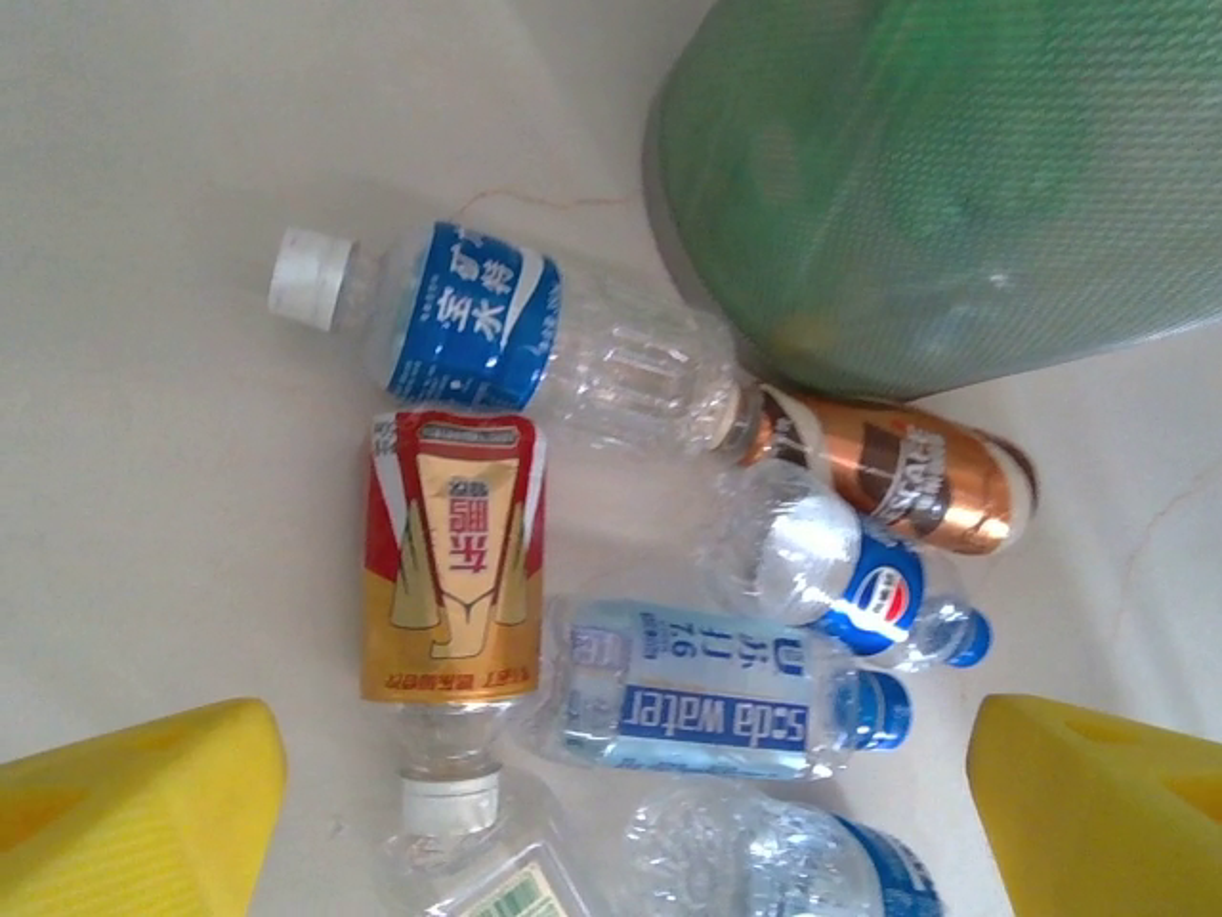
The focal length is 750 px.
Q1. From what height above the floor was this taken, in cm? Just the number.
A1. 28.4

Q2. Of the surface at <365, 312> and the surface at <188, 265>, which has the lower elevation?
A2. surface at <188, 265>

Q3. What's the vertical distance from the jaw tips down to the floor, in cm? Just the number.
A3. 19.5

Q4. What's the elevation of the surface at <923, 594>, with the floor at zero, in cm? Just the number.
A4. 5.6

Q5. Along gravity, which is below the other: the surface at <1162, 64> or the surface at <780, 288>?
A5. surface at <780, 288>

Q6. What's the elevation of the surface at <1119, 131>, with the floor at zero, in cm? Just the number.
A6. 18.9

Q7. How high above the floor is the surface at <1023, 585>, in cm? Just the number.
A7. 0.0

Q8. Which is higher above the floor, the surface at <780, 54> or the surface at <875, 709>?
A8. surface at <780, 54>

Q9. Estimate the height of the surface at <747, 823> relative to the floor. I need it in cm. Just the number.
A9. 6.0

